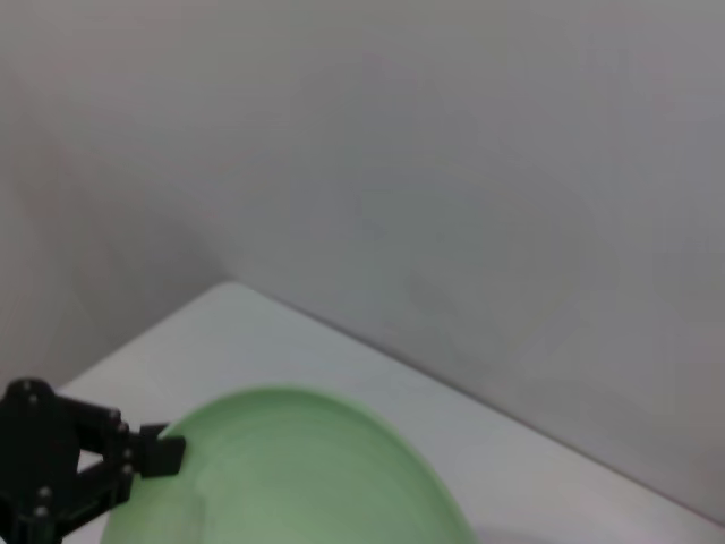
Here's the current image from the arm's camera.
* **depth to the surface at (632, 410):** 448 millimetres
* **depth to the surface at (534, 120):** 370 millimetres
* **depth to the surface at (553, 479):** 500 millimetres
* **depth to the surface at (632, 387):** 435 millimetres
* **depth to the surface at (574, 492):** 487 millimetres
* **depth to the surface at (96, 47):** 686 millimetres
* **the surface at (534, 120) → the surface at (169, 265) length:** 663 millimetres
